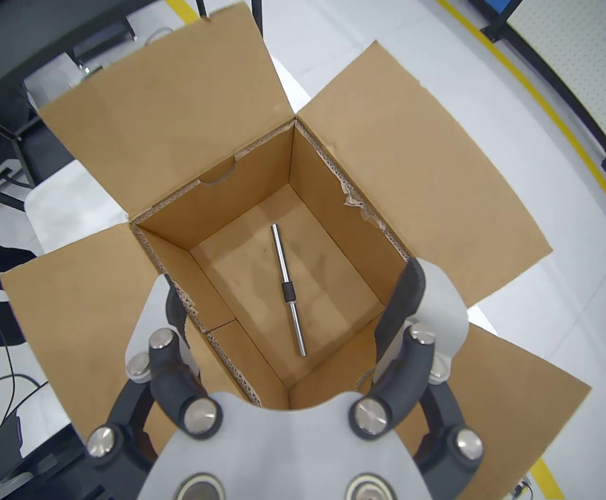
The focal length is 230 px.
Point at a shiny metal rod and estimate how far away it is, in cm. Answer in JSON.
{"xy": [287, 285], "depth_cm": 37.5}
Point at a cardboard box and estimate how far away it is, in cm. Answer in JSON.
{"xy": [190, 130], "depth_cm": 24.1}
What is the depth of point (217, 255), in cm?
39.4
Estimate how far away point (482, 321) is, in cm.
41.0
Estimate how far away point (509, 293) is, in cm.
110.9
